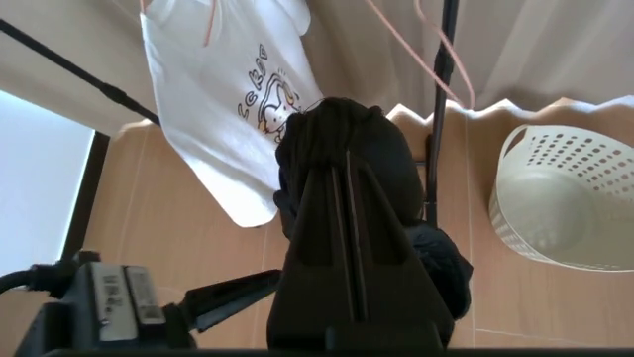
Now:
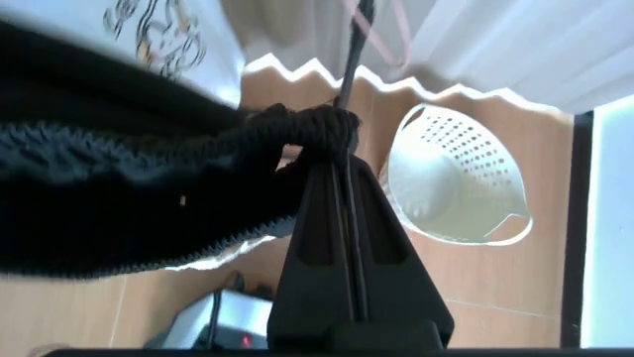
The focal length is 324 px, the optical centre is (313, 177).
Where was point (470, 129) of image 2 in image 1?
[588, 141]
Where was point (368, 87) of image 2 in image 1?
[459, 119]
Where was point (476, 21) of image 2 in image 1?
[567, 31]
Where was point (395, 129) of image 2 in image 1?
[497, 157]
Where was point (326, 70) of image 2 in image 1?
[412, 112]
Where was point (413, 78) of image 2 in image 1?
[506, 101]
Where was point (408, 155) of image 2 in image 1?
[518, 182]
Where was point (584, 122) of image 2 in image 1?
out of view
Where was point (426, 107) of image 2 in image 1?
[528, 128]
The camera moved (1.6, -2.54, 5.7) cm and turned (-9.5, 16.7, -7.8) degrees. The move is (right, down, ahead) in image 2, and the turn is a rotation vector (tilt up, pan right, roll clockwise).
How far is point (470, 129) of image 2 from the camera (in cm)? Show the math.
Same point in image 1: (588, 141)
Lens distortion: small
Corrected for the turn = (588, 141) rotated by (9.5, -16.7, 7.8) degrees = (464, 123)
Disparity in x = 464 - 470 = -6 px, too small to triangulate
Estimated depth ~ 97.2 cm
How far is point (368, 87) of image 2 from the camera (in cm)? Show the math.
Same point in image 1: (459, 119)
Lens distortion: small
Corrected for the turn = (459, 119) rotated by (9.5, -16.7, 7.8) degrees = (369, 82)
Disparity in y = 82 - 87 = -5 px, too small to triangulate
Estimated depth ~ 126.7 cm
